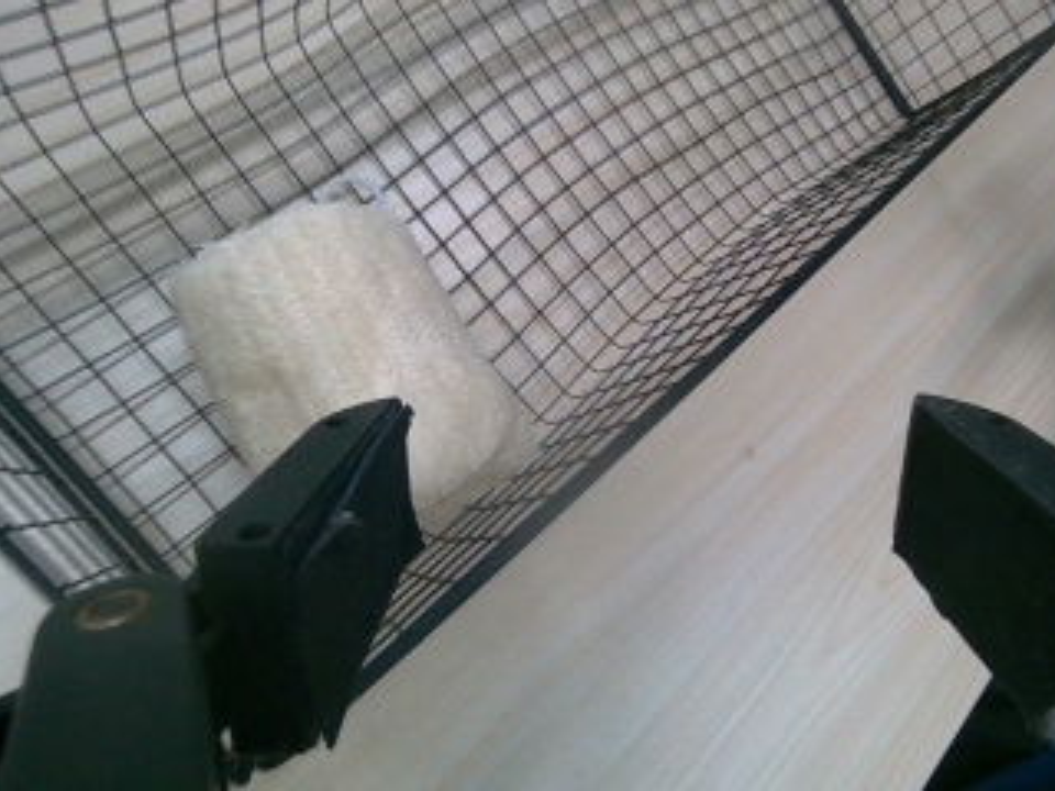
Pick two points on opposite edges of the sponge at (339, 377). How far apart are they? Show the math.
Physical span ≈ 6.0 cm
Opposite edges: (234, 446), (452, 304)
Apparent span = √((452 − 234)² + (446 − 304)²) = 260 px
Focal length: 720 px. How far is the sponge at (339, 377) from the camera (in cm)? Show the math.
Depth = focal length × physical span / apparent span = 720 × 6.0 / 260 = 16.6 cm
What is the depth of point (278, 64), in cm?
22.1
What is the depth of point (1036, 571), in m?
0.071
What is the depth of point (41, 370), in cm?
18.3
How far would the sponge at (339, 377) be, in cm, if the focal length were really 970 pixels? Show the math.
Depth = focal length × physical span / apparent span = 970 × 6.0 / 260 = 22.4 cm
